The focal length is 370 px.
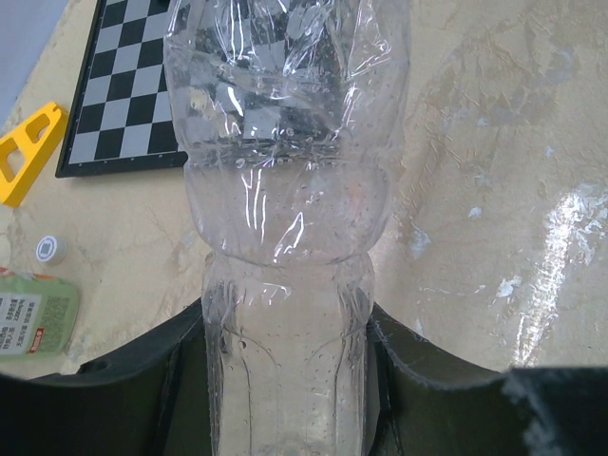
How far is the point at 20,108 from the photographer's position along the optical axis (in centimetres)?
49.2

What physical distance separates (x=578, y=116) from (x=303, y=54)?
290 millimetres

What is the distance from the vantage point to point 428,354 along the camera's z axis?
3.11 inches

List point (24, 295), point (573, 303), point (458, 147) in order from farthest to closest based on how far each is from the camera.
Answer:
1. point (24, 295)
2. point (458, 147)
3. point (573, 303)

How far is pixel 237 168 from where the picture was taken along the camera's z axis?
7.7cm

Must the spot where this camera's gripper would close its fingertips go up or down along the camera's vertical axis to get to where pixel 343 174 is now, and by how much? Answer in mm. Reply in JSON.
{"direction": "up", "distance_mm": 36}

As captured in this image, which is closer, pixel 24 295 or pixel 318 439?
pixel 318 439

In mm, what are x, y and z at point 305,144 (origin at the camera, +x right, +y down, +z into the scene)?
(-1, -18, 76)

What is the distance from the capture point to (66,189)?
424 millimetres

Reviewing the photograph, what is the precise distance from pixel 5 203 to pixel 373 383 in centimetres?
51.5

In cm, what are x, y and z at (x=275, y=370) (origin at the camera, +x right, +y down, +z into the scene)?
(-0.8, 3.1, 8.2)

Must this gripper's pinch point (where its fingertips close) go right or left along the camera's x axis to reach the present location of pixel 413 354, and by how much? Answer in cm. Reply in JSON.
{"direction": "right", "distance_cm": 3.1}

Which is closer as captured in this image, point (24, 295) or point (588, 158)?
point (588, 158)

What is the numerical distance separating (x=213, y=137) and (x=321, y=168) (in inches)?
0.97

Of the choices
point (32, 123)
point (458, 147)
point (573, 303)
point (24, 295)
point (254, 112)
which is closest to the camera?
point (254, 112)

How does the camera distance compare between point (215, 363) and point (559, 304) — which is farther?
point (559, 304)

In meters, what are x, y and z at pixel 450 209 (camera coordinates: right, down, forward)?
(0.110, -0.017, 0.288)

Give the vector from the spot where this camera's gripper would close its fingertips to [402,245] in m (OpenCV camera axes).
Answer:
(0.081, -0.013, 0.144)

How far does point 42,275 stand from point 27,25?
397mm

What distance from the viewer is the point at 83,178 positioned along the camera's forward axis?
16.53 inches

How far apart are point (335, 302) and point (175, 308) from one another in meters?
0.29

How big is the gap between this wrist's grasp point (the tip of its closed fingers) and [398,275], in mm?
159

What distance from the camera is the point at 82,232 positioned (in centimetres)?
39.9

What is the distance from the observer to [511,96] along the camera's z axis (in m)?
0.29

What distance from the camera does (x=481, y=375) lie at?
0.07 metres

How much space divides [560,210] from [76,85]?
54.7cm

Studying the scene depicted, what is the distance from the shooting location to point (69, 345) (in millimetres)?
367
